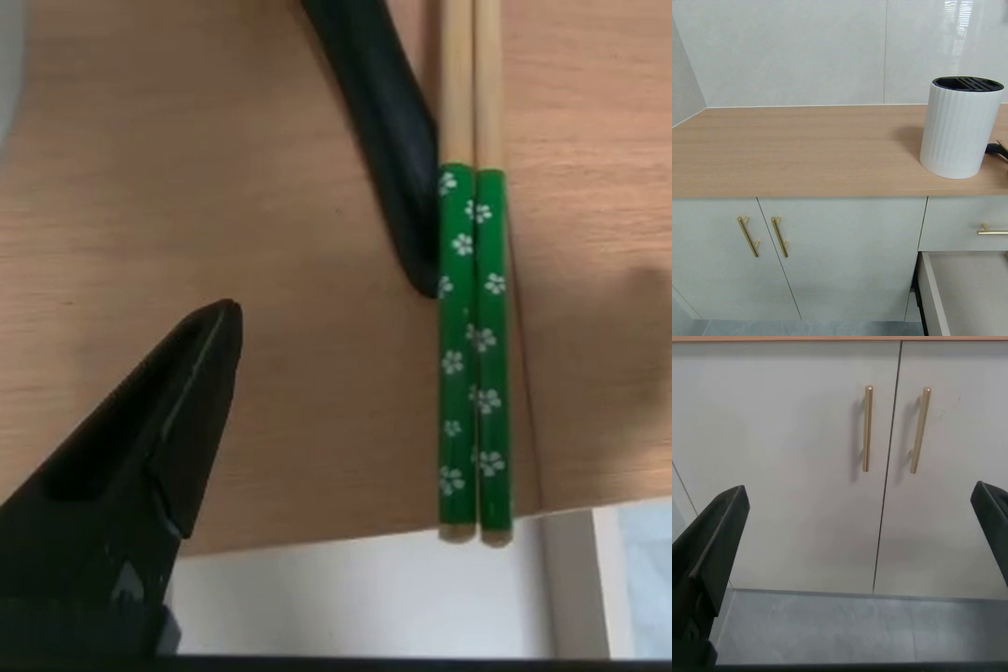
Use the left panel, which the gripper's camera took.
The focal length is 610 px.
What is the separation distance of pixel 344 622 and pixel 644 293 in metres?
0.472

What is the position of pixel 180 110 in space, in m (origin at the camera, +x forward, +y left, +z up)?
(0.158, 0.038, 0.056)

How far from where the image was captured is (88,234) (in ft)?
0.509

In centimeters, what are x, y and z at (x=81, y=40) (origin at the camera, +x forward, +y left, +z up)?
(16.0, 6.2, 7.3)

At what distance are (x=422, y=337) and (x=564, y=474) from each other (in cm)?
4.8

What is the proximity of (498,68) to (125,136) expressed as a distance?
93mm

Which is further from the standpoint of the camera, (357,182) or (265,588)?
(265,588)

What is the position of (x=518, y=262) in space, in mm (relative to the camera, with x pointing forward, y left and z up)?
(150, -46, 19)

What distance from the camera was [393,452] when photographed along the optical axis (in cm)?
14.4

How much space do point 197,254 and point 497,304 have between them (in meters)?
0.073

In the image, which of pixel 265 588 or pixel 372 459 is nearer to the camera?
pixel 372 459

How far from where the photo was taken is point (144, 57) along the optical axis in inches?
6.28

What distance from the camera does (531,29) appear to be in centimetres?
16.0

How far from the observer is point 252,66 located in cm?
15.7

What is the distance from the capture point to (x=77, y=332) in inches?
5.97

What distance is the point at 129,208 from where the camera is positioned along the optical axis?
15.6 centimetres

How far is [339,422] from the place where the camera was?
0.478 feet

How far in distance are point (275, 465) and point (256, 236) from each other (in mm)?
55

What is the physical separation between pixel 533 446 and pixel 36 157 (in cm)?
13.9

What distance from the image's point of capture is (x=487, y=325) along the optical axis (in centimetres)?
12.8
